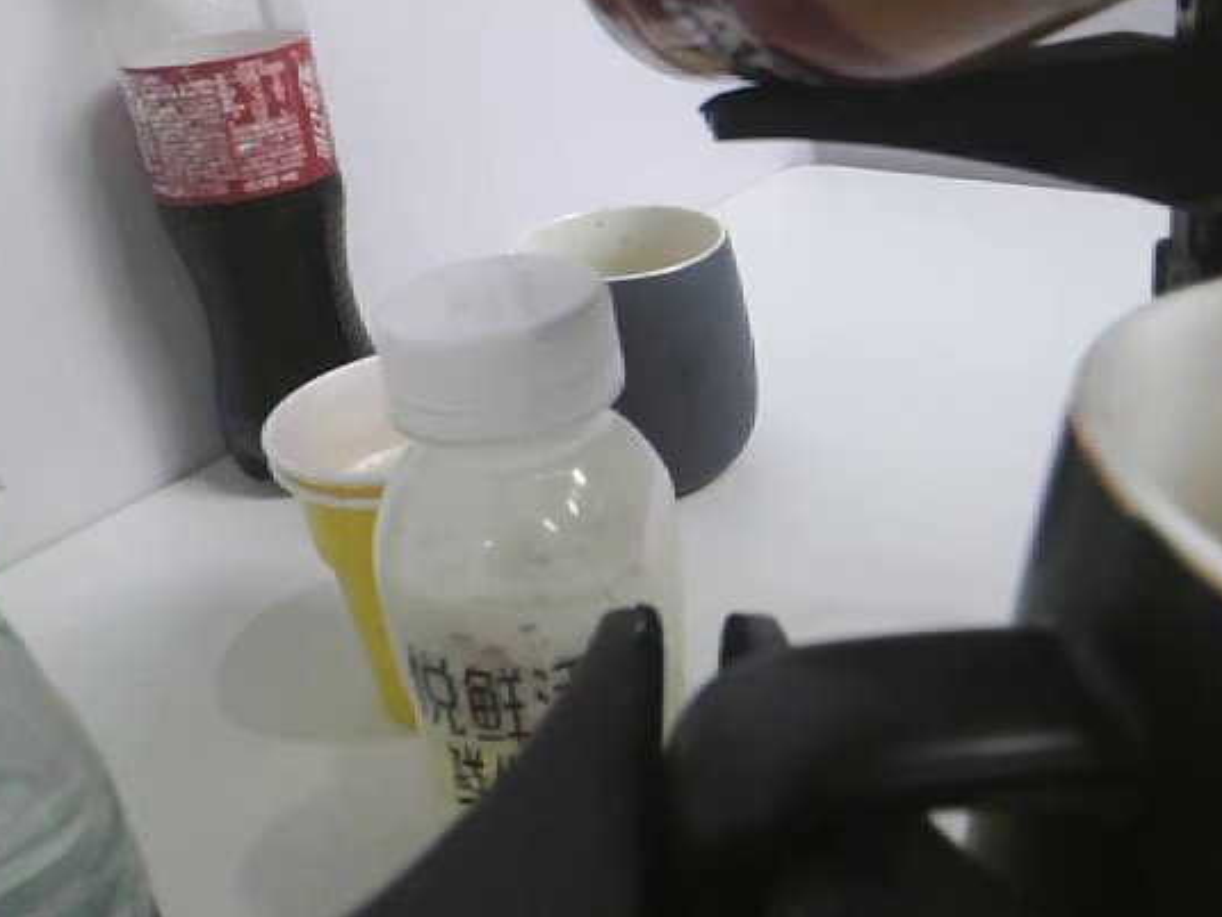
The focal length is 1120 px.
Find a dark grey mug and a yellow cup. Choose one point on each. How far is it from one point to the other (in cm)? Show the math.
Dark grey mug: pixel (653, 329), depth: about 36.3 cm
Yellow cup: pixel (356, 500), depth: about 26.5 cm
Difference across the image: about 8.3 cm
Depth difference = 36.3 - 26.5 = 9.8 cm
Total distance = sqrt(difference across the image^2 + depth difference^2) = sqrt(8.3^2 + 9.8^2) = 12.8 cm
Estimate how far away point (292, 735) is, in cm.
30.1
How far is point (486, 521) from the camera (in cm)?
18.3
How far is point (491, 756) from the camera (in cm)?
19.7
